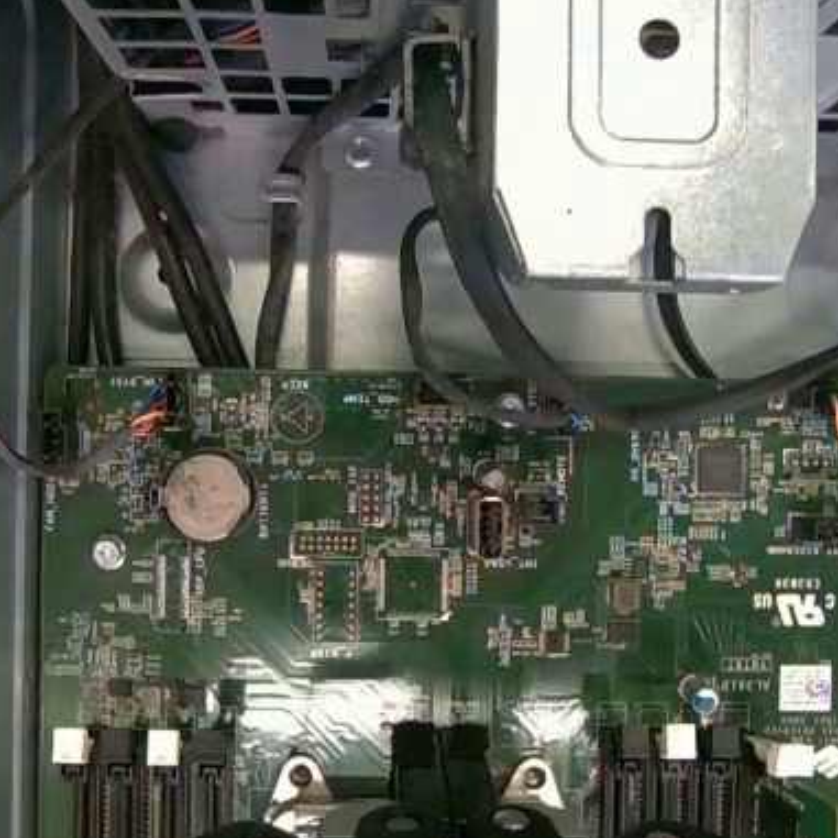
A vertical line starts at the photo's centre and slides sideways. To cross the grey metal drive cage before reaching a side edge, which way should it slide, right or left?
right
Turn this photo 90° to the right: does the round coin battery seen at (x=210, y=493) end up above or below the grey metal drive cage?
above
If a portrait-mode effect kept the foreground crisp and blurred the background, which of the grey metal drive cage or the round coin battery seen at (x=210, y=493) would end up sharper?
the grey metal drive cage
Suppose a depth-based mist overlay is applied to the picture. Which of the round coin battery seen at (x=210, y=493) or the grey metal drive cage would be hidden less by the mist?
the grey metal drive cage
